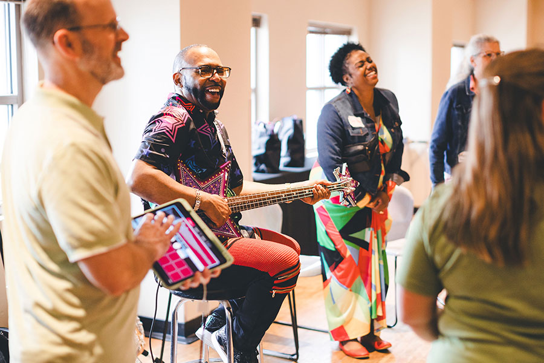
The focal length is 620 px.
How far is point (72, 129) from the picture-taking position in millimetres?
1202

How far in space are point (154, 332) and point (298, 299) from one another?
3.73 ft

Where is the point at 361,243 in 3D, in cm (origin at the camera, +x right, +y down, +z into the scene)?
(47, 33, 328)

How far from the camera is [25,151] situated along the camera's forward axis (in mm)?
1209

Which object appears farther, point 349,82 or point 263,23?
point 263,23

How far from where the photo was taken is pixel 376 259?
332 centimetres

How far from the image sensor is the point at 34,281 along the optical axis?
1.25 m

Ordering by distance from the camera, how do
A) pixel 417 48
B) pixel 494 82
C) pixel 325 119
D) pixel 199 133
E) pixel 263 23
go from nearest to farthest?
pixel 494 82
pixel 199 133
pixel 325 119
pixel 263 23
pixel 417 48

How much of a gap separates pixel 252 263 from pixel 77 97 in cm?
110

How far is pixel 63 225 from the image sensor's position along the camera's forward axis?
45.7 inches

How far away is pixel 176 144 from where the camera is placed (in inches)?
86.9

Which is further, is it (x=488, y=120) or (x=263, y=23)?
(x=263, y=23)

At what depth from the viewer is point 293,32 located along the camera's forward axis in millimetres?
5973

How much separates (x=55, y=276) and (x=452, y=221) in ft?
2.56

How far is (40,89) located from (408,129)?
640 cm

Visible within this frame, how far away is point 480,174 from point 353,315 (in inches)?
91.1

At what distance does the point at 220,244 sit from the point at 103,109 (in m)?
2.22

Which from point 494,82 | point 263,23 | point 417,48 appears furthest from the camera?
point 417,48

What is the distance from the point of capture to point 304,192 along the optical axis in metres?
2.49

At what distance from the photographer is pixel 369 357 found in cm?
327

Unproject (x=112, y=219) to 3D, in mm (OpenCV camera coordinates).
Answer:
(-312, 75, 1203)

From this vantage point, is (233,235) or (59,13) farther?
(233,235)

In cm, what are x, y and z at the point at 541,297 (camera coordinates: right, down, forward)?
(49, 21, 112)
